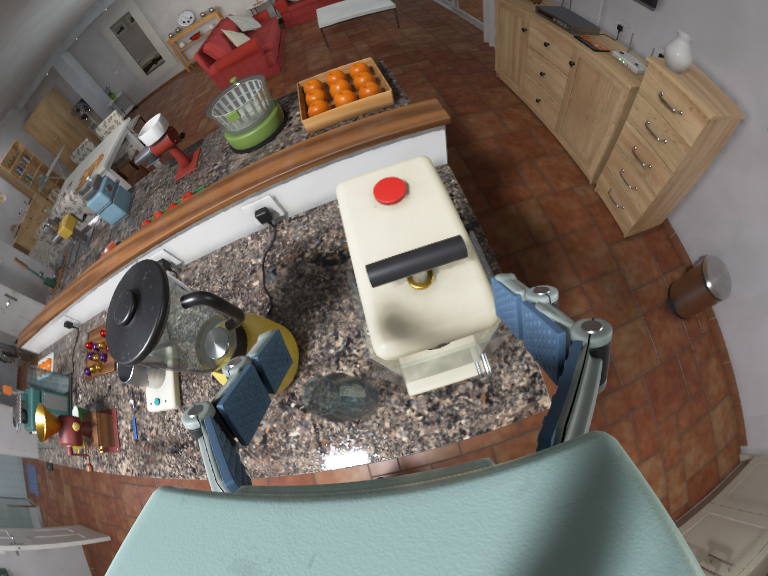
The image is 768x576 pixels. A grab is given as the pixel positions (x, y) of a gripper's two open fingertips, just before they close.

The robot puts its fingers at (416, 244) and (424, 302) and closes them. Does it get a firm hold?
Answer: Yes

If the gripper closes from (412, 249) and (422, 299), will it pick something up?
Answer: Yes

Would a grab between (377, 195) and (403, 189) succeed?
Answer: No

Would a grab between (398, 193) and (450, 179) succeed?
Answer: No

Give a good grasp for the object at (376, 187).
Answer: [[364, 200], [416, 185]]

